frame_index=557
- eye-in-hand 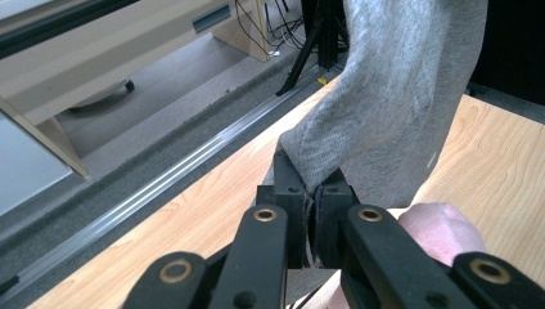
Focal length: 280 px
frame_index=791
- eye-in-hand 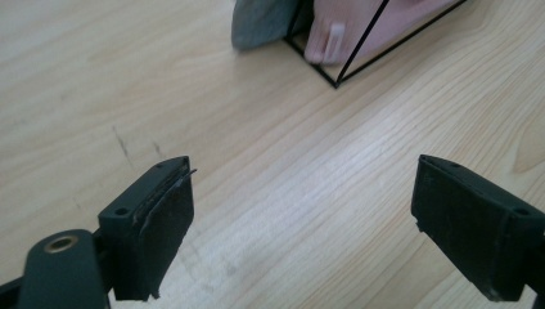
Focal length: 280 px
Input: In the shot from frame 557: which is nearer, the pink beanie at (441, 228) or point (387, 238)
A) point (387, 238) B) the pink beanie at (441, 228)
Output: A)
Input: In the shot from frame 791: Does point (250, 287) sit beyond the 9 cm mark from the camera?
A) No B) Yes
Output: B)
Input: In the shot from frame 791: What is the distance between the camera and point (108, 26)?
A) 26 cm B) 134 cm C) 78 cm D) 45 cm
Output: A)
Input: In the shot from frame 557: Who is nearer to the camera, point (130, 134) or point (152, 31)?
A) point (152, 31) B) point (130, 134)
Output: A)
